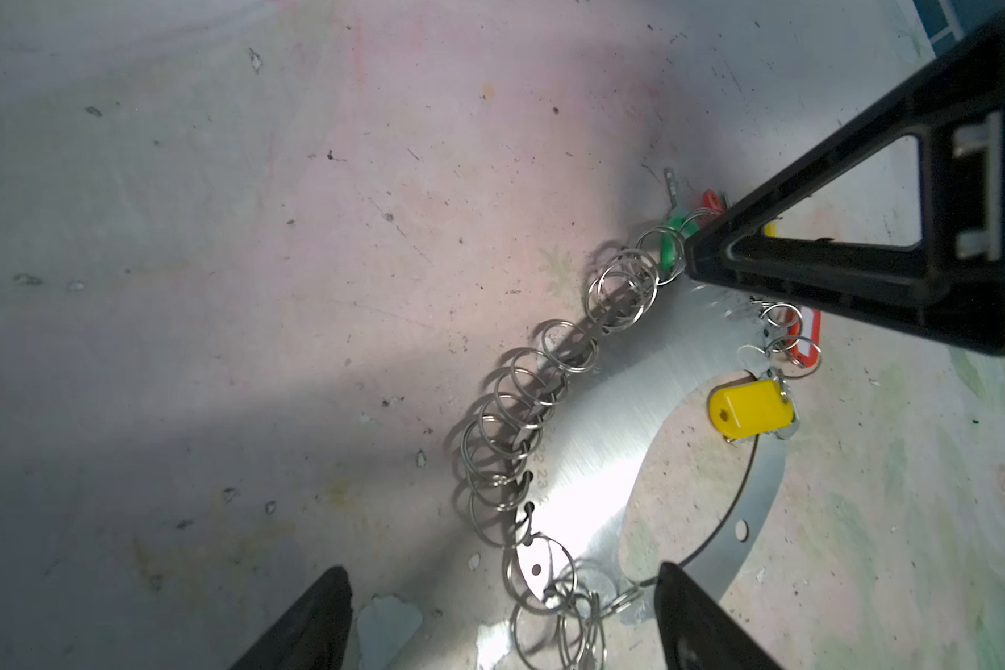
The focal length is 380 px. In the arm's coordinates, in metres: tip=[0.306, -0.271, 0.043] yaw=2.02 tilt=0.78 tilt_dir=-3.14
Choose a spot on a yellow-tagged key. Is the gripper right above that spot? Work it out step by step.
Yellow-tagged key: pixel (746, 408)
Going straight down, the gripper lands at: (455, 553)
Error right in the picture ≈ 0.138 m
Error up in the picture ≈ 0.047 m
Picture right, in the arm's axes = (cos(yaw), sin(yaw)) = (cos(2.02), sin(2.02)) = (-0.434, 0.901)
Picture up, in the arm's axes = (-sin(yaw), cos(yaw)) = (-0.901, -0.434)
Move = error right × picture right + error up × picture up = 0.138 × (-0.434, 0.901) + 0.047 × (-0.901, -0.434) = (-0.102, 0.104) m
Goal = tip + move = (0.306, -0.271) + (-0.102, 0.104) = (0.204, -0.167) m
Length of the move = √((-0.102)² + 0.104²) = 0.146 m
Lined up (within 0.02 m)? 0.146 ≥ 0.02, so no
